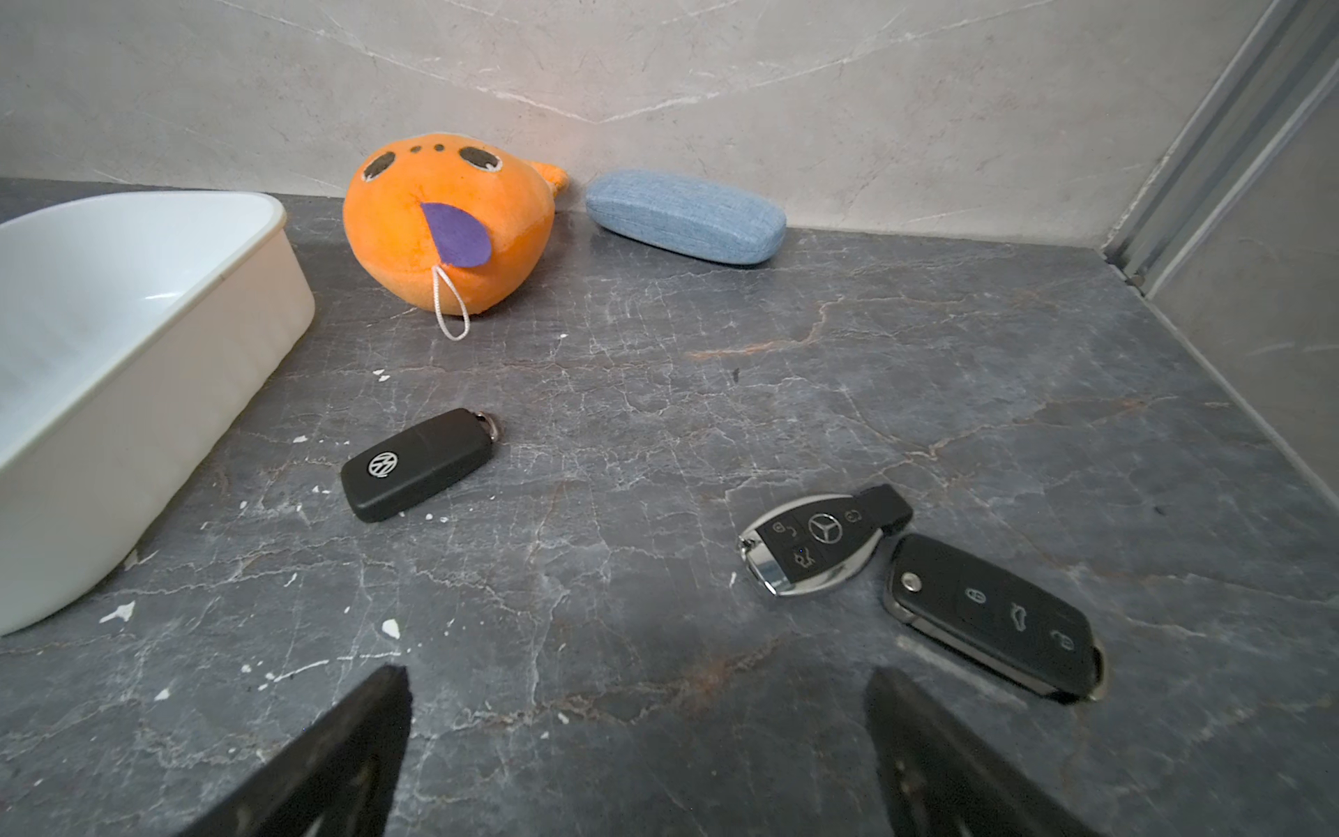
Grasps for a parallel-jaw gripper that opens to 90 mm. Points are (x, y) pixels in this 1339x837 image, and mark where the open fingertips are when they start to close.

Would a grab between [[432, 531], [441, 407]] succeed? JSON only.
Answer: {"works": true}

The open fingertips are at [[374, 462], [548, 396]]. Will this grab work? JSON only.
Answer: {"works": false, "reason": "finger_hits_object"}

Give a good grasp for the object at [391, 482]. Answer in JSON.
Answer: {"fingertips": [[343, 539], [496, 409]]}

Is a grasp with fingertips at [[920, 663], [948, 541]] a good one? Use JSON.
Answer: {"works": true}

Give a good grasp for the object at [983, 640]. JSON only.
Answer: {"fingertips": [[976, 700], [992, 559]]}

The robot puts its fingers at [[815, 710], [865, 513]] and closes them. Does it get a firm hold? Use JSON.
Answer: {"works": false, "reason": "finger_hits_object"}

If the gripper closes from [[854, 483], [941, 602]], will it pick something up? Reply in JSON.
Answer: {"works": false, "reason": "blocked"}

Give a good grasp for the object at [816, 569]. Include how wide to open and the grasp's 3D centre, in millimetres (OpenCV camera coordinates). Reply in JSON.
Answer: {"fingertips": [[780, 638], [845, 474]], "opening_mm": 80, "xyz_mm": [71, 49, 192]}

